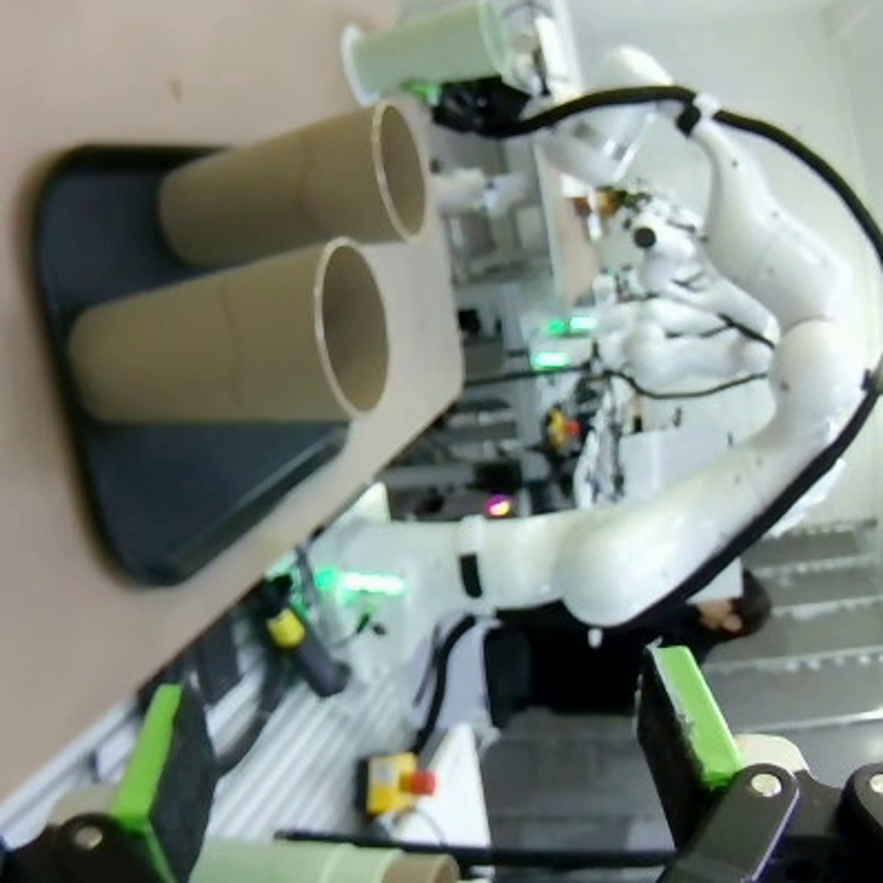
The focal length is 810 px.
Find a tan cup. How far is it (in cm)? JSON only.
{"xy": [347, 174], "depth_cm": 43.5}
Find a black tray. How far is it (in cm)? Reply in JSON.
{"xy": [174, 489], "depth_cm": 49.5}
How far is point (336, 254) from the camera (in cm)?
38.4
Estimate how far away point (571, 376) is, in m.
2.318
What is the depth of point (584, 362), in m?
2.257
